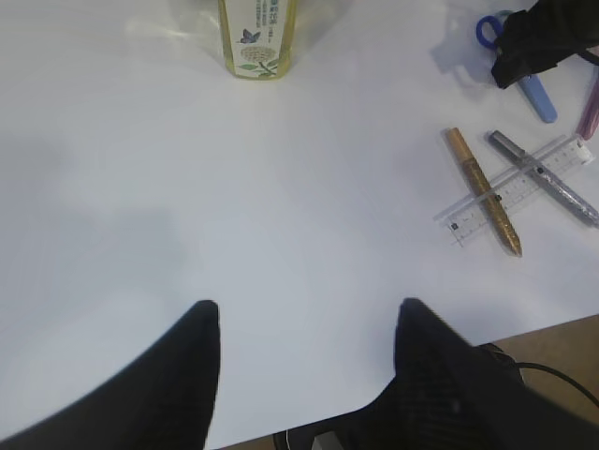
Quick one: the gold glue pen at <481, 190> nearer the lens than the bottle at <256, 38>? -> No.
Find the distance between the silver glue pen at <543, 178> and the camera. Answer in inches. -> It's about 16.8 in away.
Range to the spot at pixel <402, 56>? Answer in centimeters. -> Looks like 44.8 cm.
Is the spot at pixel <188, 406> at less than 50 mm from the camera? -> No.
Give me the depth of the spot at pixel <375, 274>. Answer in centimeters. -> Around 40.2 cm.
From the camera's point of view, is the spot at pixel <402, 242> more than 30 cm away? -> Yes.
